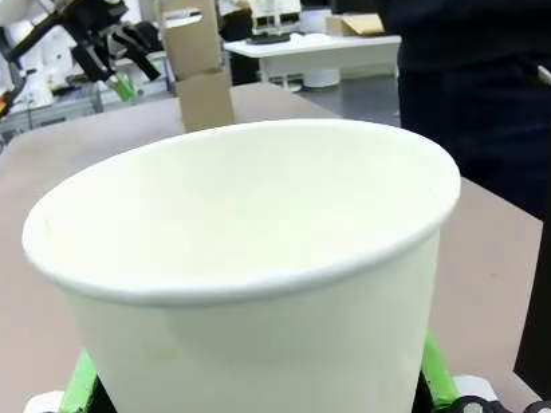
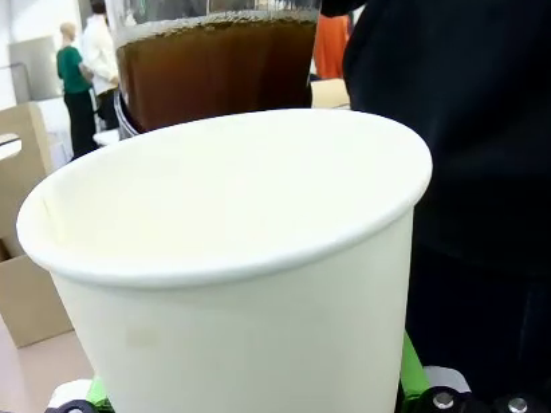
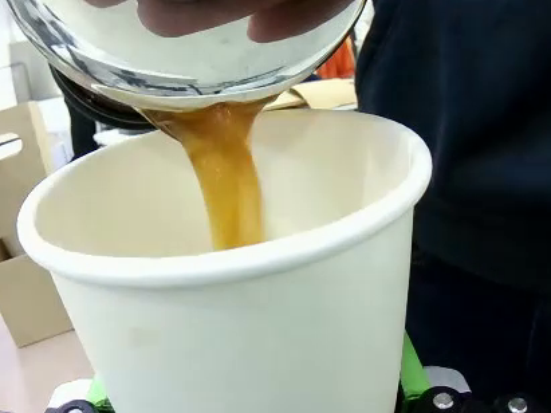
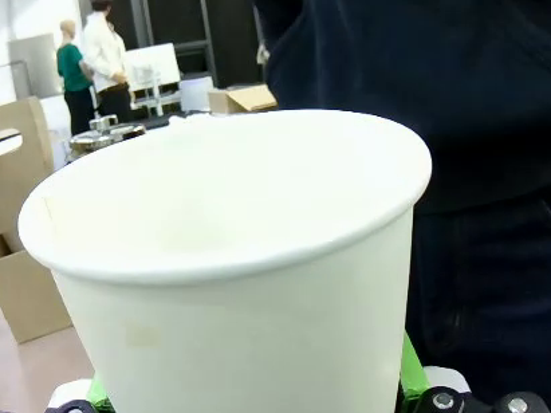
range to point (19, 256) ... 40.9 cm
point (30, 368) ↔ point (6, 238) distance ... 18.4 cm
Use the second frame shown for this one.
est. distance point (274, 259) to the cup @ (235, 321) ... 1.1 cm
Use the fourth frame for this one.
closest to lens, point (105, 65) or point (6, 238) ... point (6, 238)
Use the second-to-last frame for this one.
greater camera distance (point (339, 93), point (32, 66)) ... point (32, 66)
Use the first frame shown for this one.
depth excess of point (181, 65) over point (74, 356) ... 50.4 cm
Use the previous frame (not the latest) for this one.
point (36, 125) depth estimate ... 48.5 cm
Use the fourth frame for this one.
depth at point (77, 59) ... 410.2 cm
